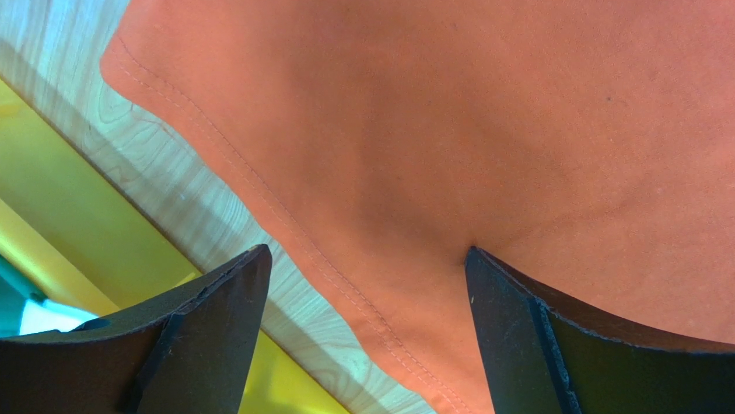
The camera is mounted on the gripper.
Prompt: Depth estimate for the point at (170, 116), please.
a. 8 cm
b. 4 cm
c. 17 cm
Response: c.

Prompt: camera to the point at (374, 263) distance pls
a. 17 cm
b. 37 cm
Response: a.

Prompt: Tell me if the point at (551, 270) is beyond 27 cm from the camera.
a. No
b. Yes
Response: a.

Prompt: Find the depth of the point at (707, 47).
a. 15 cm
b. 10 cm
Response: b.

